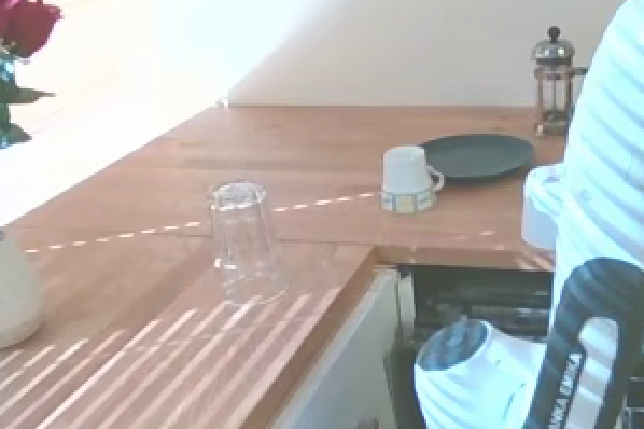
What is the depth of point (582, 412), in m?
0.617
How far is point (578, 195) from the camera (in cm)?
61.8
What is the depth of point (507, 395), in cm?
73.6
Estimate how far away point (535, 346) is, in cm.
73.9
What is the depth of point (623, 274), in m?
0.582
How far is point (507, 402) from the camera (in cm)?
73.8
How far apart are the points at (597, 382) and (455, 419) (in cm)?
16.1
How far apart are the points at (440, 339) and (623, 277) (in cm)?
22.1
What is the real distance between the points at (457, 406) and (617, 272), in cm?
21.1
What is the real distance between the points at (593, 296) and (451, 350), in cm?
17.8
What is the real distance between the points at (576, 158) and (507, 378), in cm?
21.4
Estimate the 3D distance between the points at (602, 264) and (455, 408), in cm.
21.0
